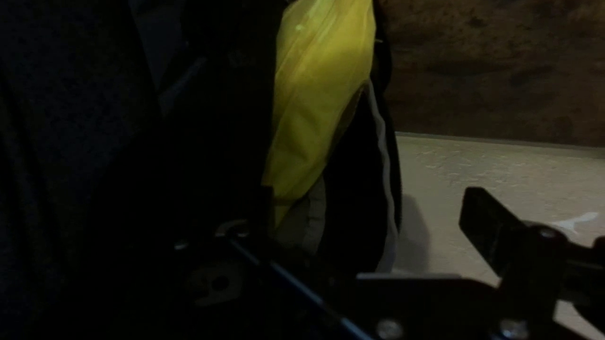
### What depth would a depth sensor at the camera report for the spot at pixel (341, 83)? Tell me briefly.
Roughly 16.1 centimetres from the viewpoint.

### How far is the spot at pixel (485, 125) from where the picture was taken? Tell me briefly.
Looks like 28.0 centimetres.

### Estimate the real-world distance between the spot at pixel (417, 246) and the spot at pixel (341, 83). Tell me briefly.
They're about 15.7 centimetres apart.

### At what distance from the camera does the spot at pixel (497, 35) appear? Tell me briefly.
It's about 23.1 centimetres away.

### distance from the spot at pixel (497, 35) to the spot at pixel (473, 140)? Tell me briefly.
Around 9.3 centimetres.

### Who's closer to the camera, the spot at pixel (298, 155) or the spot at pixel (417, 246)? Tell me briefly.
It's the spot at pixel (298, 155).

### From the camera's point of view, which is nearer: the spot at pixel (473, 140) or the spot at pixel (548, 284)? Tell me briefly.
Looks like the spot at pixel (548, 284).

